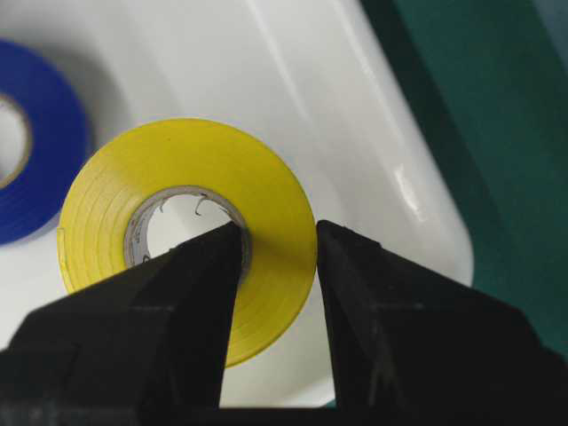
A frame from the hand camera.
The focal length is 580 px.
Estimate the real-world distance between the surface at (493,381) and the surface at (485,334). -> 6 millimetres
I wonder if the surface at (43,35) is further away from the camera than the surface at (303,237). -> yes
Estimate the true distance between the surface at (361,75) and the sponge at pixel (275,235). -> no sponge in this image
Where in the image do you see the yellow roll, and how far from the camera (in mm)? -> (187,231), 228 millimetres
